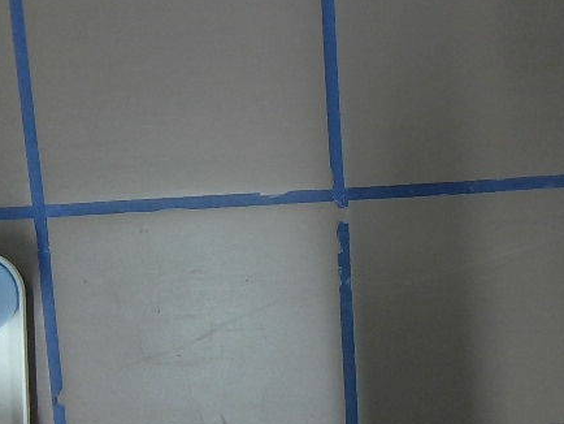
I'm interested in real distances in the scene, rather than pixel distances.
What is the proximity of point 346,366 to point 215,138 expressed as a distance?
0.212 meters

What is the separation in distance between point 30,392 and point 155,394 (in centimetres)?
10.3

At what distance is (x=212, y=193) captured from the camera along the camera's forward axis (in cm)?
48.1

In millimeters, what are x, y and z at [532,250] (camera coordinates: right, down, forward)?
(199, 31, 469)

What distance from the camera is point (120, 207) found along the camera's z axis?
0.486 m

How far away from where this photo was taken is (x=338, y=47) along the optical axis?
464 mm

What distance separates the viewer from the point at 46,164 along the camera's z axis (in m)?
0.487

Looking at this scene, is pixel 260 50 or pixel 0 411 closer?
pixel 260 50

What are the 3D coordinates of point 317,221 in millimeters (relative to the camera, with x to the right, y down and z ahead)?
(29, 8, 477)

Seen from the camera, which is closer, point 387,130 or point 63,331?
point 387,130

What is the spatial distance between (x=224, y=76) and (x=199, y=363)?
0.232 metres

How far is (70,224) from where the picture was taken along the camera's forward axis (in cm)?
49.0

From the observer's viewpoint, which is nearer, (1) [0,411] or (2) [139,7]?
(2) [139,7]

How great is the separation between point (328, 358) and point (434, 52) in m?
0.257

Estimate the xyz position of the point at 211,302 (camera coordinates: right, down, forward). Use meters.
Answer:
(-0.057, 0.073, 0.489)

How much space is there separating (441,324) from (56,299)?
1.025 feet

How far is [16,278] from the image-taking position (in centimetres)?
48.5

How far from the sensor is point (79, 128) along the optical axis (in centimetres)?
48.2

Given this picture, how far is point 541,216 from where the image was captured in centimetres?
46.6

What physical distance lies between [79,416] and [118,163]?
0.213 m

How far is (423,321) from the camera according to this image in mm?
480
